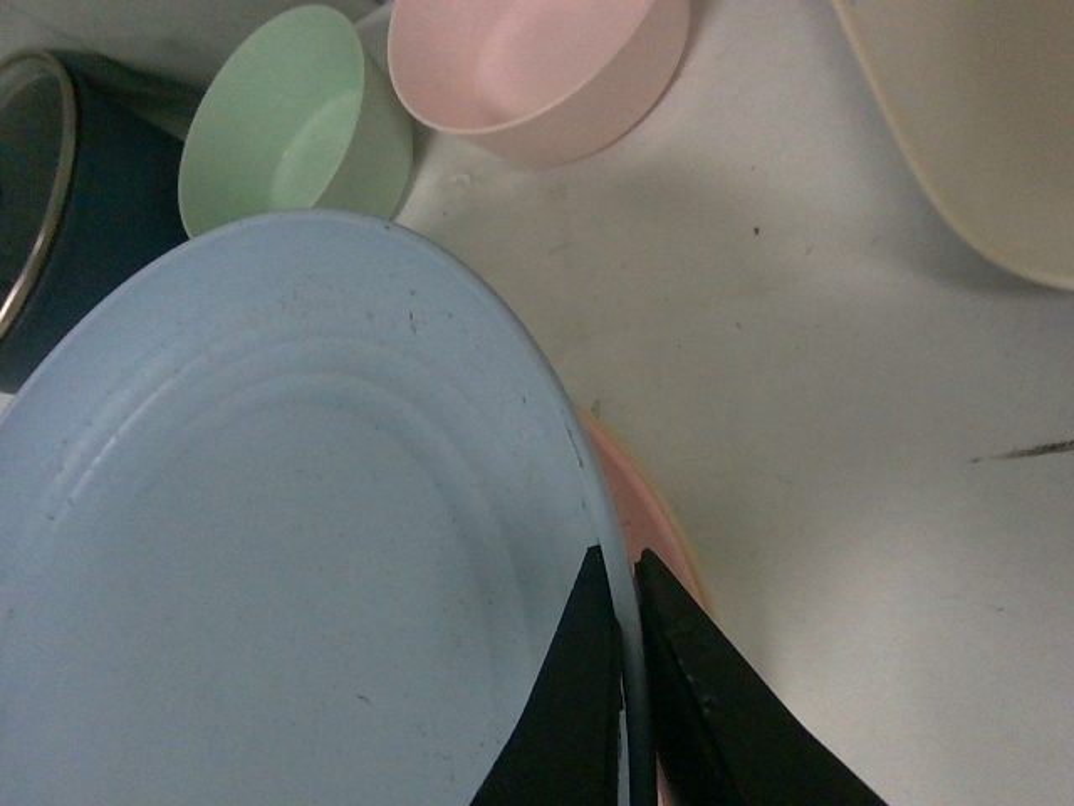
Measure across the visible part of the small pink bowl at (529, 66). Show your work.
Actual size ≈ 10.5 cm
Edges: (393, 83), (670, 83)
Apparent size = 670 − 393 = 277 px
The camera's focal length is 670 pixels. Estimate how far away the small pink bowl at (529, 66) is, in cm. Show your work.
Depth = focal length × actual size ÷ apparent size = 670 × 10.5 ÷ 277 = 25.4 cm
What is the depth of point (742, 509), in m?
0.20
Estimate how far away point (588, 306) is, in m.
0.24
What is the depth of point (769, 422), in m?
0.20
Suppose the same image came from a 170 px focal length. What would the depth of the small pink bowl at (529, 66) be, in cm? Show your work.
Depth = focal length × actual size ÷ apparent size = 170 × 10.5 ÷ 277 = 6.4 cm
